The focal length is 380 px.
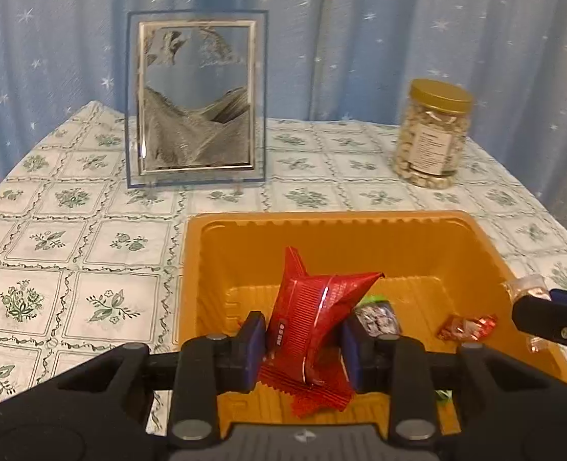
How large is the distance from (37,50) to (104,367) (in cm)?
75.8

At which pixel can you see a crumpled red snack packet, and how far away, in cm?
[314, 313], 14.0 cm

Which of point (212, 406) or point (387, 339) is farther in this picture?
point (387, 339)

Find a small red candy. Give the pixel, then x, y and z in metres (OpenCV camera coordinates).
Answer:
[468,327], at (0.156, 0.083, 0.290)

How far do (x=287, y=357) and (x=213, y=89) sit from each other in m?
0.376

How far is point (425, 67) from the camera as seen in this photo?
693 millimetres

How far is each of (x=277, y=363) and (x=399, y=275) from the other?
25.5 cm

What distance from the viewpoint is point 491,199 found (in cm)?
51.1

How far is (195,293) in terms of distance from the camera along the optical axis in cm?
25.6

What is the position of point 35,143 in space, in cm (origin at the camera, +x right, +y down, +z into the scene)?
(-54.4, -18.6, 68.9)

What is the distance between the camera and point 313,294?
0.469 feet

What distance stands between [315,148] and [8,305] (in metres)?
0.481

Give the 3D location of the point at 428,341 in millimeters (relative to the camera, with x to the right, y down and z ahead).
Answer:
(127, 98, 311)

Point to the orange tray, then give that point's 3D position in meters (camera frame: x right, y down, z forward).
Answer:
[340, 222], at (0.050, -0.007, 0.334)

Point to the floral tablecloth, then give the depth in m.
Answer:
(59, 262), 0.342 m

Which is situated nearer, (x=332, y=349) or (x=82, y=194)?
(x=332, y=349)

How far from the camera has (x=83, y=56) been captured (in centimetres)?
59.5

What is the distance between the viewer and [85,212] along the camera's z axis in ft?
1.358

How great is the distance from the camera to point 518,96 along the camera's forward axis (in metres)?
0.788

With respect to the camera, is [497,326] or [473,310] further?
[473,310]

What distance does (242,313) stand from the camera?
0.325 meters

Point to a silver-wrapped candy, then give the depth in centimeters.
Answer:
(378, 319), 30.2 centimeters
